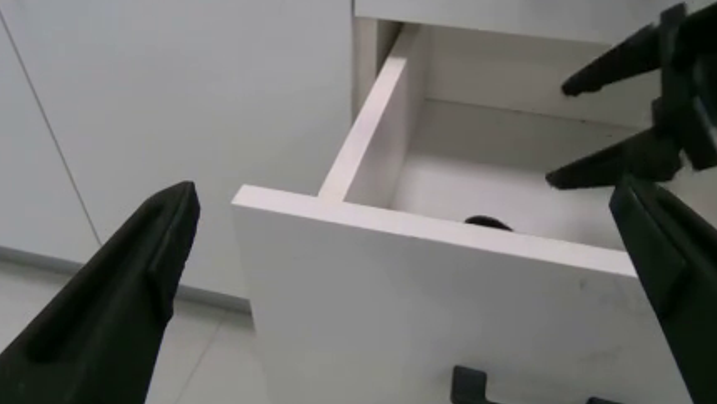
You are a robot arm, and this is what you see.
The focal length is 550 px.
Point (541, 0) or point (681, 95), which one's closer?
point (681, 95)
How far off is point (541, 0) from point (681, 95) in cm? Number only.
17.1
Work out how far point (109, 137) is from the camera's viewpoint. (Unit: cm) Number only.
65.6
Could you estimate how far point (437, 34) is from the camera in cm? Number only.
66.1
